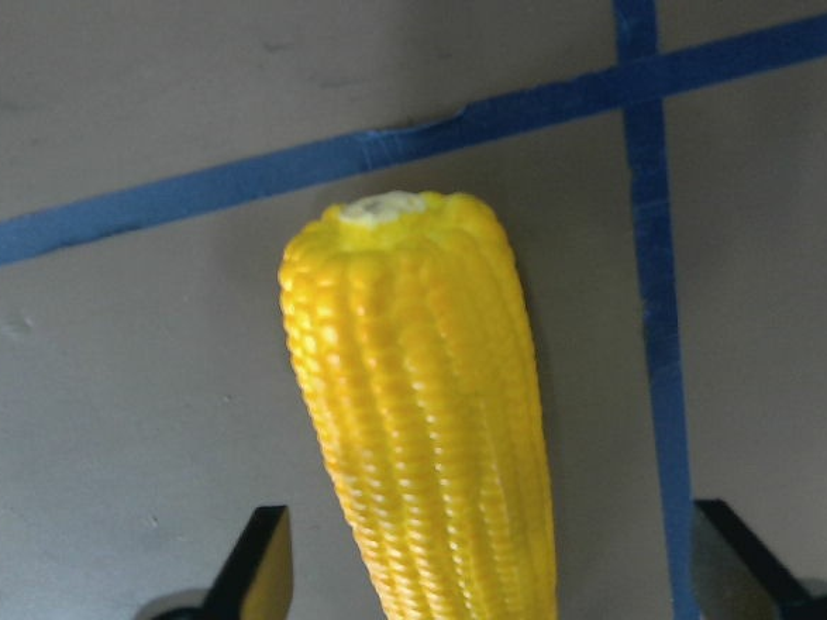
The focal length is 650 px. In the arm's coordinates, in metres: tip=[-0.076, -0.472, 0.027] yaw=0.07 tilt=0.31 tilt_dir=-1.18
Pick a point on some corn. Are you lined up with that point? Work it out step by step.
Corn: at (403, 296)
Spot straight below the gripper: (483, 518)
Offset right in the image ≈ -0.018 m
Offset up in the image ≈ 0.067 m
Image right, in the arm's axes = (cos(yaw), sin(yaw)) = (cos(0.07), sin(0.07)) = (0.998, 0.070)
Image up, in the arm's axes = (-sin(yaw), cos(yaw)) = (-0.070, 0.998)
Move = offset right × image right + offset up × image up = -0.018 × (0.998, 0.070) + 0.067 × (-0.070, 0.998) = (-0.023, 0.066) m
New position = tip + move = (-0.076, -0.472) + (-0.023, 0.066) = (-0.099, -0.406) m
Length of the move = √((-0.023)² + 0.066²) = 0.070 m
Lined up (within 0.02 m)? 0.070 ≥ 0.02, so no
